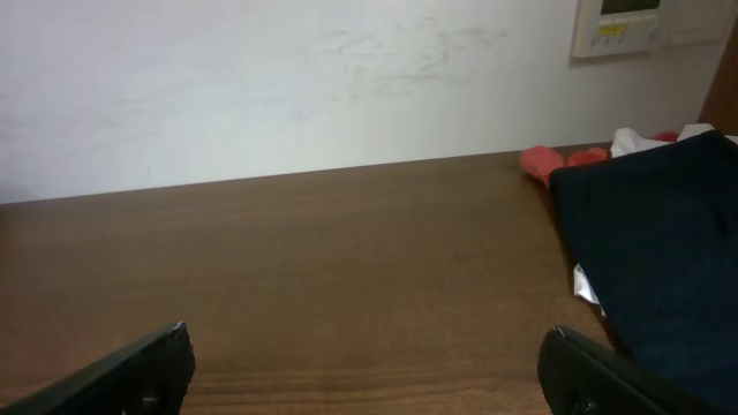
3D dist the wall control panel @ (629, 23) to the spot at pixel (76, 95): 826 mm.
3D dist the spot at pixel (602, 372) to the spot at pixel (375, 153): 575 mm.
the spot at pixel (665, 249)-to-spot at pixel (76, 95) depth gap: 235 mm.
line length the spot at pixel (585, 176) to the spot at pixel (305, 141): 408 mm.
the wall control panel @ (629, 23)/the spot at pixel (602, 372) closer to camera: The spot at pixel (602, 372).
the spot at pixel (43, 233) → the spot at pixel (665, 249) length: 768 mm.
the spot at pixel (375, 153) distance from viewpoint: 633 mm.
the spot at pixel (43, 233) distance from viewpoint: 539 mm.
